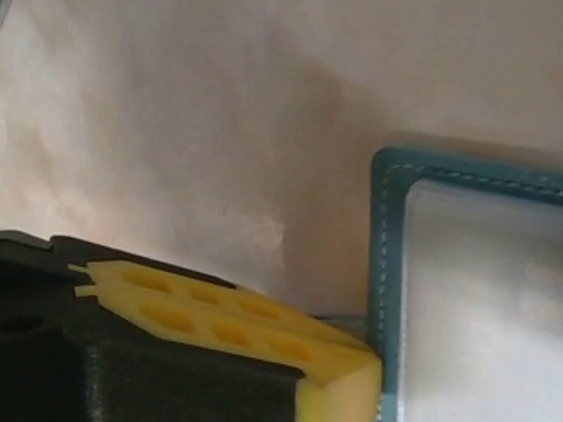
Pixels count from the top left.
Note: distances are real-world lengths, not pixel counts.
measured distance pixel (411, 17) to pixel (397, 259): 0.05 metres
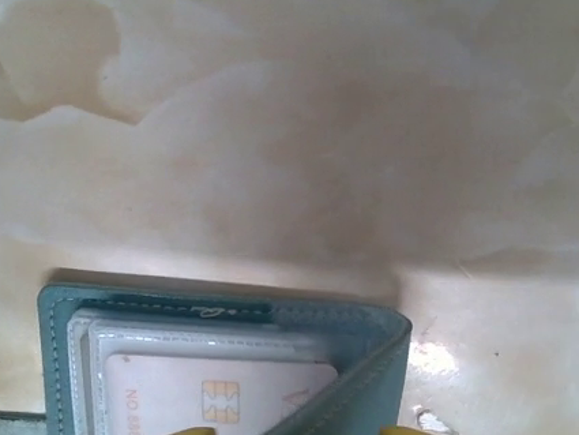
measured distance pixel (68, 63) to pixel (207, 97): 0.03 metres
